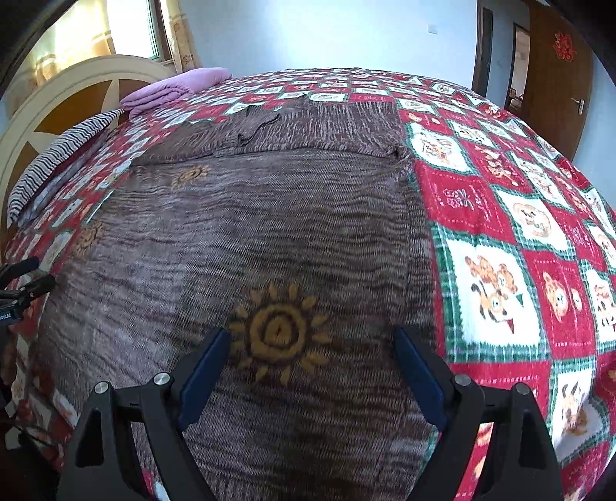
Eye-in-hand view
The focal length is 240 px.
Query: What is the distance between the point at x=377, y=281 and the orange sun motif at pixel x=277, y=332, measured point to point?
Result: approx. 6 cm
Query: What's the depth to the point at x=209, y=337?
Result: approx. 10 cm
Query: camera to the orange sun motif at pixel x=277, y=332 distance pls
Result: approx. 12 cm
Query: Now determine: the point at x=107, y=237 or the point at x=312, y=90, which is farther from the camera?
Result: the point at x=312, y=90
Query: Can you estimate how far the point at x=209, y=337 is from the point at x=252, y=343?
Result: approx. 3 cm
Query: Is it the point at x=478, y=206 or the point at x=252, y=343 that's closer to the camera?
Result: the point at x=252, y=343
Query: does the camera sit more than 30 cm from the point at x=377, y=281
Result: no
